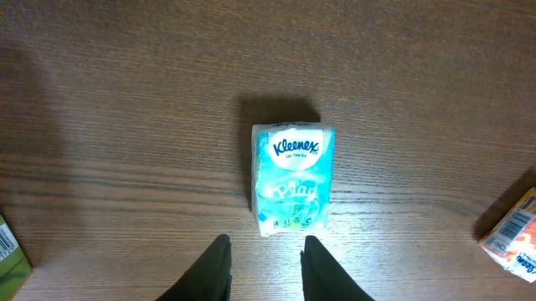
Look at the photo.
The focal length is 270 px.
Looking at the image, how far left or right of the fingertips is the teal Kleenex tissue pack?
Answer:
Right 0.017 metres
What advance is still needed to bring the fingertips level with the orange packet?
Answer:
0.120 metres
Do I correct left or right to get aligned with the orange packet?
Answer:
Right
Distance of the teal Kleenex tissue pack from the lens?
Answer:
0.178 metres
